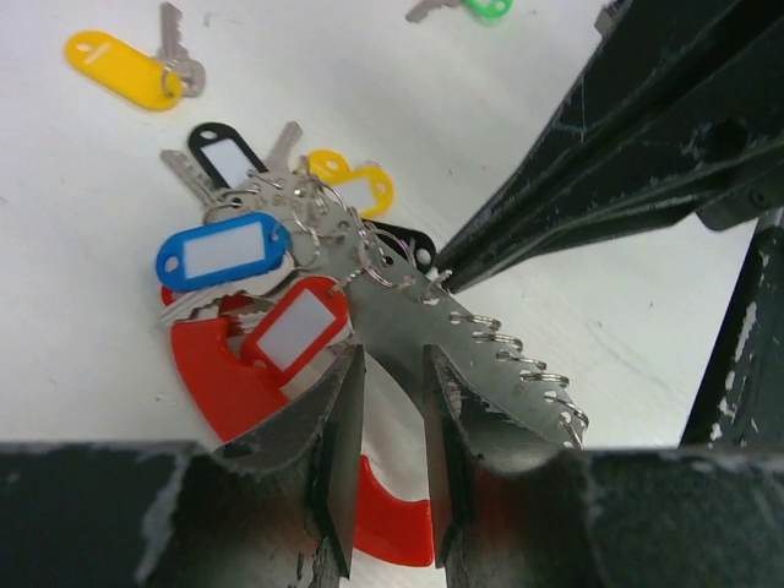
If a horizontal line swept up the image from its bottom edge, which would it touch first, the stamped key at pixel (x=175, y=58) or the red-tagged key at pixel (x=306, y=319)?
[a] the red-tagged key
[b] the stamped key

a

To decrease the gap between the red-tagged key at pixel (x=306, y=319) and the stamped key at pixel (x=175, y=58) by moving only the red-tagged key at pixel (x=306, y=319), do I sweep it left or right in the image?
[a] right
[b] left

b

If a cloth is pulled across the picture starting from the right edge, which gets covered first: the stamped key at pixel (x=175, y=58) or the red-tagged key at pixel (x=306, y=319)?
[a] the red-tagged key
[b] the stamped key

a

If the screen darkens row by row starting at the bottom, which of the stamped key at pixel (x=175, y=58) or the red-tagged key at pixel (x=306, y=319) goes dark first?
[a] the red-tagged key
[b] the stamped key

a

